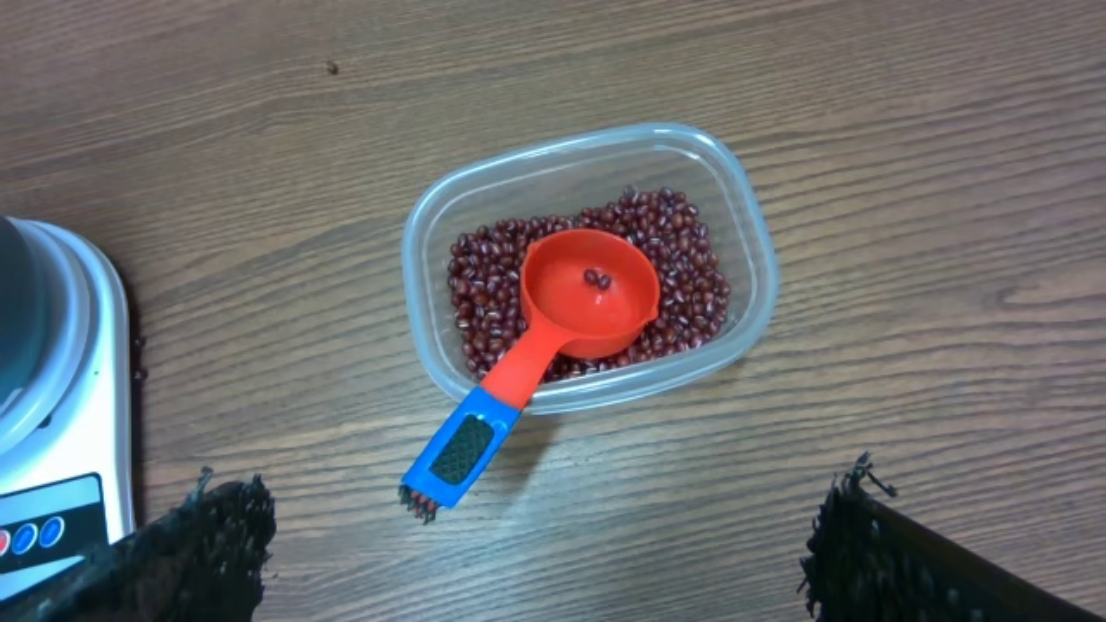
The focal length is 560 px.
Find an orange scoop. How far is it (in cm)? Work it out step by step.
Position in the image: (612, 317)
Opposite edges: (522, 307), (630, 344)
Span in the image = sqrt((630 - 522)**2 + (344 - 307)**2) = 114 px
Physical span ~ 5.2 cm
Depth = focal length * physical span / span in the image = 560 * 5.2 / 114 = 25.5 cm
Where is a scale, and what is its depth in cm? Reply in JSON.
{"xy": [66, 507], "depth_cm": 28.7}
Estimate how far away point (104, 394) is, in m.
0.300
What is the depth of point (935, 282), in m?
0.304
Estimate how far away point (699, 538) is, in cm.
27.8
